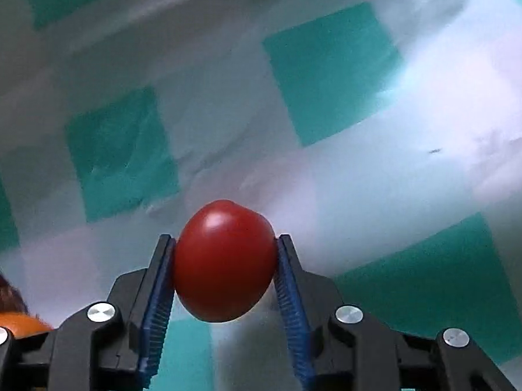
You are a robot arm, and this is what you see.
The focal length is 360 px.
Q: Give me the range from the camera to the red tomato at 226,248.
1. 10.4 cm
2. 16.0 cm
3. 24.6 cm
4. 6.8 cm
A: 1.
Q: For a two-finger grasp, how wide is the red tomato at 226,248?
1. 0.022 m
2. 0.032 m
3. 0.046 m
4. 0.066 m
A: 2.
